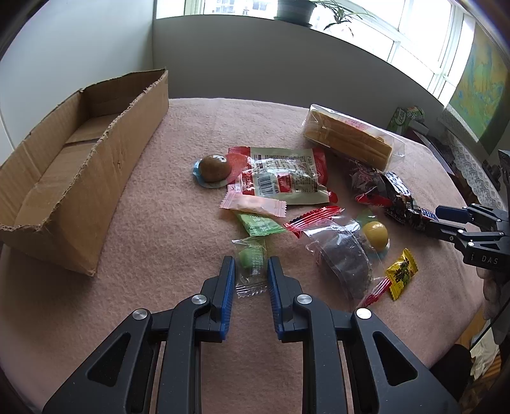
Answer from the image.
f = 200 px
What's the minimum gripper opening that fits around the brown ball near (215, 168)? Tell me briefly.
26 millimeters wide.

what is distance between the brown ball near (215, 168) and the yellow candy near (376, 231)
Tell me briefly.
147 millimeters or so.

